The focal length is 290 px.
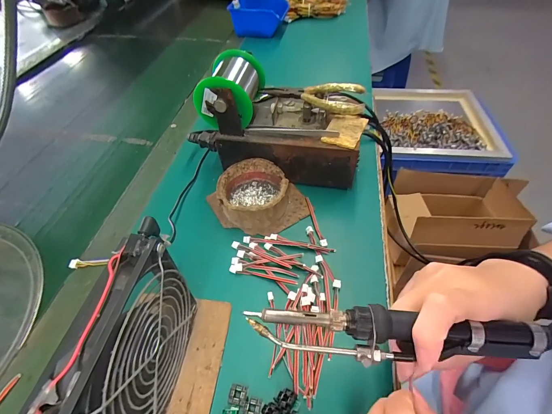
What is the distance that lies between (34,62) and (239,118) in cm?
70.1

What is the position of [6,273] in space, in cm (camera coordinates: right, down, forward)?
(-24.1, 5.9, 26.1)

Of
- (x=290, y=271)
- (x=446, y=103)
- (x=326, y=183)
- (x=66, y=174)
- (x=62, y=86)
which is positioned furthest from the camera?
(x=446, y=103)

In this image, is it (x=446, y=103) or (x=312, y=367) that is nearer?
(x=312, y=367)

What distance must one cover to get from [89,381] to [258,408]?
14.0 cm

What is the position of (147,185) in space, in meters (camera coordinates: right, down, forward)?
(-0.183, -0.030, 0.416)

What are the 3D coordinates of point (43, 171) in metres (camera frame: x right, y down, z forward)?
(-0.356, -0.054, 0.444)

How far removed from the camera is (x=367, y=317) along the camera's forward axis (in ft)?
0.593

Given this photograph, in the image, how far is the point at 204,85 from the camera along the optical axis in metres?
0.322

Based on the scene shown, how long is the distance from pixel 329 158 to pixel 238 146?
115mm

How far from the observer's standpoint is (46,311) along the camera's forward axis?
301 mm

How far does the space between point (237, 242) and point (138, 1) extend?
122.8 cm

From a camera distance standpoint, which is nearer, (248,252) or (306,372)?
(306,372)

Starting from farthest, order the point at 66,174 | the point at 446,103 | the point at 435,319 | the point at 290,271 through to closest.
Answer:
the point at 446,103 → the point at 66,174 → the point at 290,271 → the point at 435,319

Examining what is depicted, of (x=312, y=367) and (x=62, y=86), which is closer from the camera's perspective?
(x=312, y=367)

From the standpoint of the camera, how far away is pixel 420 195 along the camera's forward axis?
2.931 feet

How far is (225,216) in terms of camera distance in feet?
1.188

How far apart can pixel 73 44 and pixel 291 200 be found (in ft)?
2.628

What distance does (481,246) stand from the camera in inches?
31.00

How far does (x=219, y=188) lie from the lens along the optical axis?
349 mm

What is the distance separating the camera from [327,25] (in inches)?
32.30

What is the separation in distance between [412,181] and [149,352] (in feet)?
2.941

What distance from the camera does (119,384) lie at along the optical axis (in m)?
0.173
